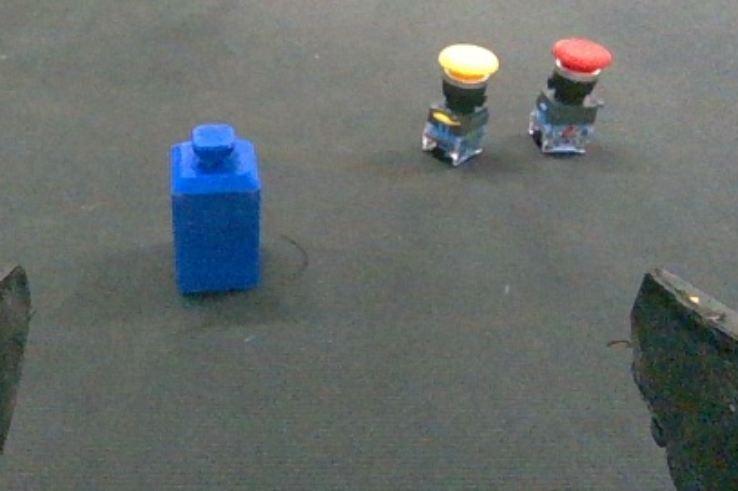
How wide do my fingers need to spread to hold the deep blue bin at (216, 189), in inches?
roughly 1.7 in
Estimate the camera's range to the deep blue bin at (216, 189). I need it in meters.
It's about 0.369 m away.
